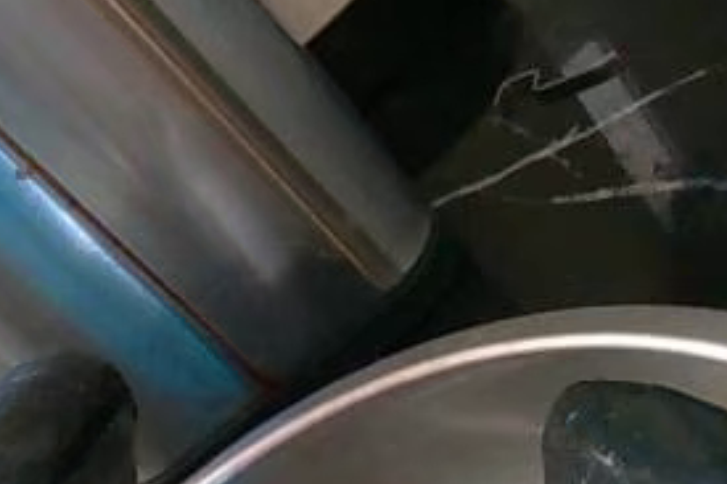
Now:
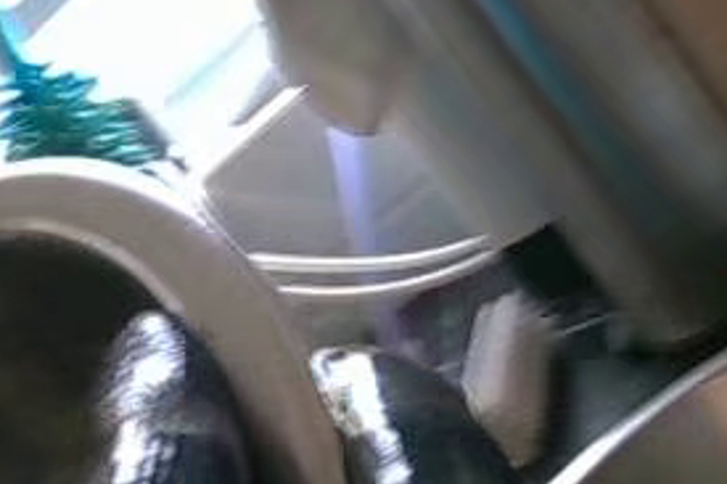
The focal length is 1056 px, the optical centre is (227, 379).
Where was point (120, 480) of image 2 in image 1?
moved
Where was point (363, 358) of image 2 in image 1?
moved
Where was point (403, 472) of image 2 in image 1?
moved
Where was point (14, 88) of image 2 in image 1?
out of view
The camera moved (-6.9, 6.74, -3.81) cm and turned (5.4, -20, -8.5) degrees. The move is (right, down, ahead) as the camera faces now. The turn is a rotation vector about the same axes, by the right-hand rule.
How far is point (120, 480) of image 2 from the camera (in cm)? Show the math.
In image 1: it moved, so can't triangulate
Depth by eye ≈ 7.0 cm
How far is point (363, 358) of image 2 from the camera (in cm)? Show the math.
In image 1: it moved, so can't triangulate
Depth by eye ≈ 8.8 cm
